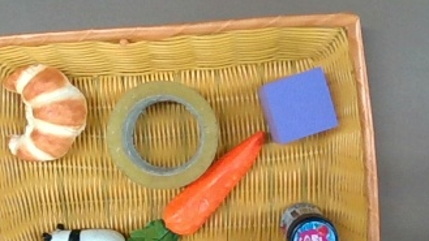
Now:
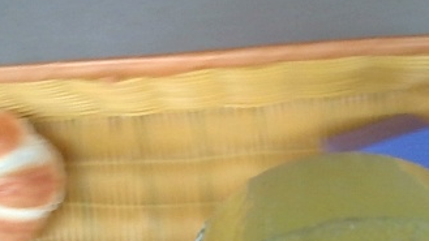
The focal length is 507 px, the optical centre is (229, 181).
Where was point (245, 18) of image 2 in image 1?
[207, 15]
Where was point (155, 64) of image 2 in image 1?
[152, 31]
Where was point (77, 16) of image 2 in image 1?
[101, 12]
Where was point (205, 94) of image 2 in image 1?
[181, 57]
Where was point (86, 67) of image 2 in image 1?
[110, 33]
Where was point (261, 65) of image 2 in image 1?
[215, 33]
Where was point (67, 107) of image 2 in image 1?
[92, 67]
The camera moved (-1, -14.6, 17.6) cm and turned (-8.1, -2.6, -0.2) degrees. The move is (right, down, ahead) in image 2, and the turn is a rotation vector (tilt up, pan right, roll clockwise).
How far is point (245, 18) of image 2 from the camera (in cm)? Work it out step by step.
Match in image 1: (207, 15)
Lens distortion: small
Without the rotation = (207, 15) rotated by (8.1, 2.6, 0.2) degrees = (230, -69)
Disparity in y = -69 - 18 = -87 px
Pixels from centre = -69 - 181 = -250 px
Depth = (focal length * move down - pixels from centre * move ahead) / disparity = (507 * (-14.6) - (-250) * 17.6) / (-87) = (-7402.2 - (-4400)) / (-87) = -3002.2 / (-87) = 34.5 cm
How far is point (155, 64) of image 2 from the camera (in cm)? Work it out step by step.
Match in image 1: (152, 31)
Lens distortion: small
Without the rotation = (152, 31) rotated by (8.1, 2.6, 0.2) degrees = (173, -50)
Disparity in y = -50 - 64 = -114 px
Pixels from centre = -50 - 181 = -231 px
Depth = (focal length * move down - pixels from centre * move ahead) / disparity = (507 * (-14.6) - (-231) * 17.6) / (-114) = (-7402.2 - (-4065.6)) / (-114) = -3336.6 / (-114) = 29.3 cm
